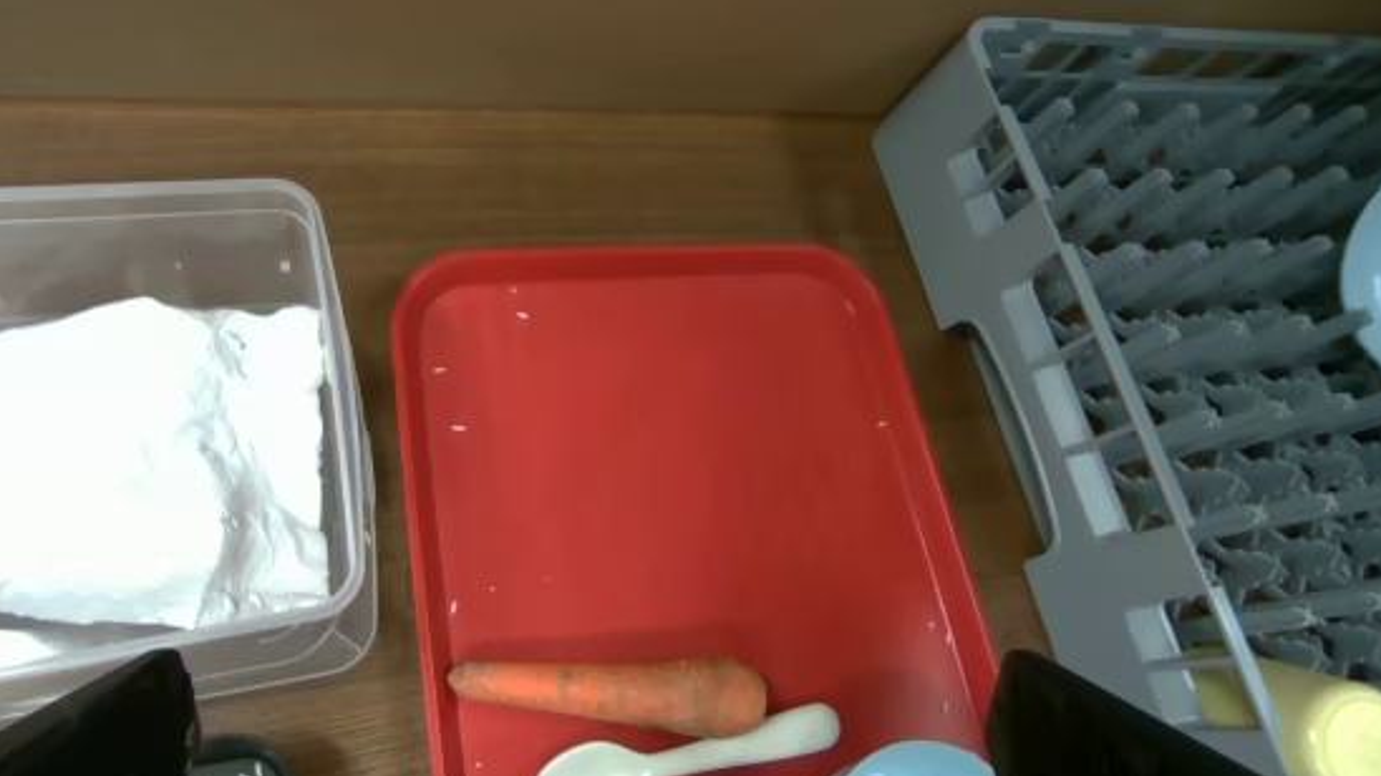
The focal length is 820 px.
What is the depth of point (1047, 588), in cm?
46.4
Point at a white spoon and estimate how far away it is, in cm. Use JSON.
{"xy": [601, 774], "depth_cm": 37.1}
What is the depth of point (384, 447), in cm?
41.6
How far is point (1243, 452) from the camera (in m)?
0.546
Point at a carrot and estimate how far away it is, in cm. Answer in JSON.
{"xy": [694, 699], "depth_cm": 37.0}
